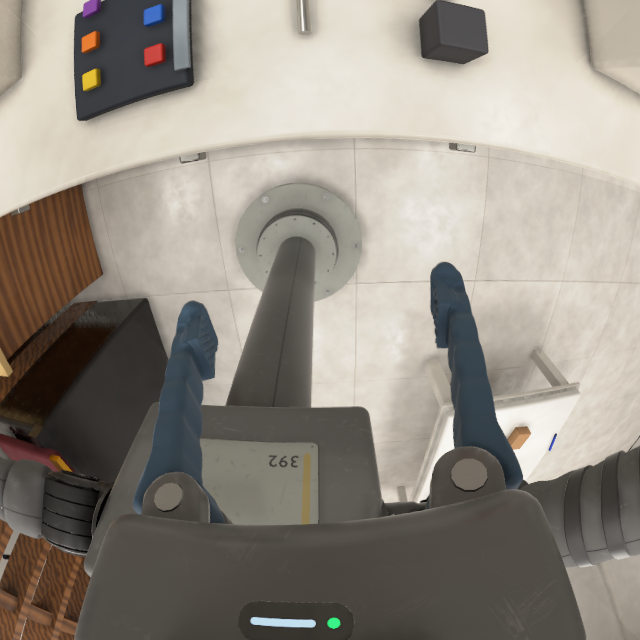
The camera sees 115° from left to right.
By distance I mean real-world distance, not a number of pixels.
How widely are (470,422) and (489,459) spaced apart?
0.050 feet

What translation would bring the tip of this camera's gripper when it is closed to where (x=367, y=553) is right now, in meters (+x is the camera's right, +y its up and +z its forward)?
(0.009, -0.049, -0.132)

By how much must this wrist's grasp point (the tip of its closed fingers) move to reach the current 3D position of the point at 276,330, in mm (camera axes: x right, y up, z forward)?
(-85, -29, 445)

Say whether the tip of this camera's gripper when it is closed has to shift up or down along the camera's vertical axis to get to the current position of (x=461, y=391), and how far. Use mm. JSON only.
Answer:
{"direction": "down", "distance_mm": 31}

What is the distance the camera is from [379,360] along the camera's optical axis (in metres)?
1.68

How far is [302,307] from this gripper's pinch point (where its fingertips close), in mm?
567

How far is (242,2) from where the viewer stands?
24.2cm

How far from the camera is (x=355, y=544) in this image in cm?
4.6

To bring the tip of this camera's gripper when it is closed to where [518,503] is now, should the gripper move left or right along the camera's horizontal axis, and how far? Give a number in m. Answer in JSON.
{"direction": "right", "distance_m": 0.038}

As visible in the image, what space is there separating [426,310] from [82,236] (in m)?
1.75

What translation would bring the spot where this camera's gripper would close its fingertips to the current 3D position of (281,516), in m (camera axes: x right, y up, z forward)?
(-0.037, -0.203, 0.095)

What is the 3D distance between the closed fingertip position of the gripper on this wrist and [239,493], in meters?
0.24

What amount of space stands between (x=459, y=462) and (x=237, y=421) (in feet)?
1.18

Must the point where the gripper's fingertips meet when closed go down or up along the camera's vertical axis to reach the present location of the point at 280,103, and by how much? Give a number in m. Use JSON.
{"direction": "up", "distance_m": 0.252}

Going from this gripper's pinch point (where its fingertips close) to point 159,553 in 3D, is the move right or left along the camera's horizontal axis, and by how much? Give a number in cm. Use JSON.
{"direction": "left", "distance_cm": 3.2}

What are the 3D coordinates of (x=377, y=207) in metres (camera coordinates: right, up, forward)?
(0.242, 0.473, 1.265)

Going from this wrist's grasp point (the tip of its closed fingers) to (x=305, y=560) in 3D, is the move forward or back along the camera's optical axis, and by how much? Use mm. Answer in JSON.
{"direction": "back", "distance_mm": 132}

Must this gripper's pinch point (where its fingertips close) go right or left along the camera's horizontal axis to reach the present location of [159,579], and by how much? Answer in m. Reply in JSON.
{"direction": "left", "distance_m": 0.030}

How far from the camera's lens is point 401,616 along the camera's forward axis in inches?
1.30

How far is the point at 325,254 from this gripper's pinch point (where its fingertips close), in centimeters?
108.3
